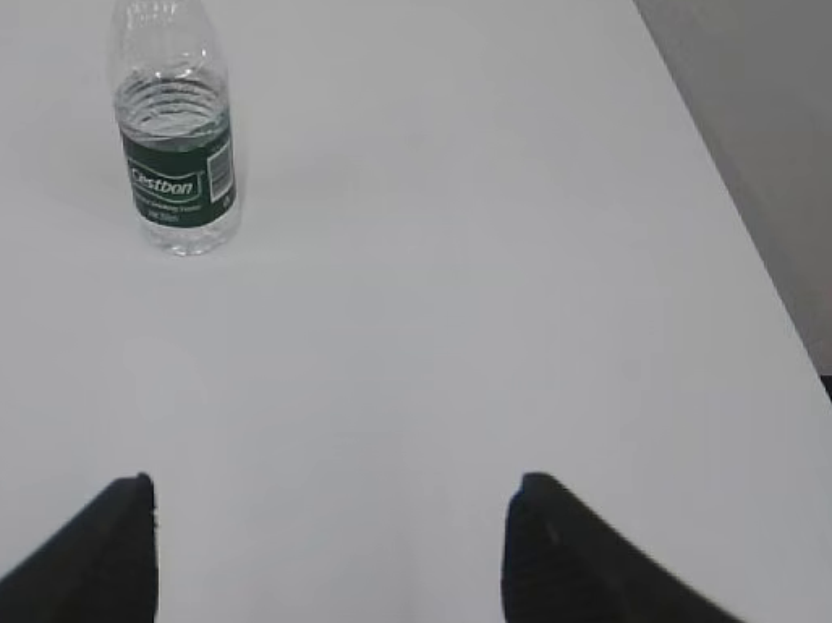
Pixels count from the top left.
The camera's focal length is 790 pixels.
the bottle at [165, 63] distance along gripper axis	29.8 cm
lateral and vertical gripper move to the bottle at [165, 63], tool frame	7.0 cm to the left; 3.4 cm up
